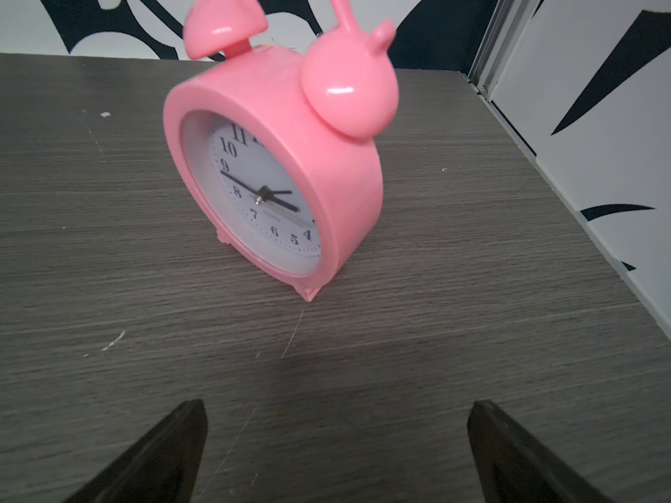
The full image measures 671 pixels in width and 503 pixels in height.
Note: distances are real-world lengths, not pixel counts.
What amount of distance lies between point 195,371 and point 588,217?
0.382 m

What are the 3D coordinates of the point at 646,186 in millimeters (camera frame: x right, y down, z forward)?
(281, -55, 242)

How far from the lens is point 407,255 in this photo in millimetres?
197

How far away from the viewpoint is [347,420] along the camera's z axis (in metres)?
0.137

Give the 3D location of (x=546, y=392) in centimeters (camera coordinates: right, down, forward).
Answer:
(11.7, 7.3, 15.0)

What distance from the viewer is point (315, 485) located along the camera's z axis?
12.2cm

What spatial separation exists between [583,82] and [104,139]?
1.519 feet

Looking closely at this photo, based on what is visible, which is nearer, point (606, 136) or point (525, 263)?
point (525, 263)

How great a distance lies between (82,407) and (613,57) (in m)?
0.466

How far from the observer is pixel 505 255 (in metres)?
0.207

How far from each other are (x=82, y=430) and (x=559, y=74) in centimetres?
48.6

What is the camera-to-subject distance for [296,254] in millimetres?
155

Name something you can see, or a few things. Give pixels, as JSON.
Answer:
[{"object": "pink alarm clock", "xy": [277, 183]}]

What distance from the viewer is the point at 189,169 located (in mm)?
140

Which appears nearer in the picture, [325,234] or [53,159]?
[325,234]

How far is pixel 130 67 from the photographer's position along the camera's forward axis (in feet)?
1.093

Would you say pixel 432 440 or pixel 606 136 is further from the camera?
pixel 606 136

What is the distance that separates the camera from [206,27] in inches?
4.20
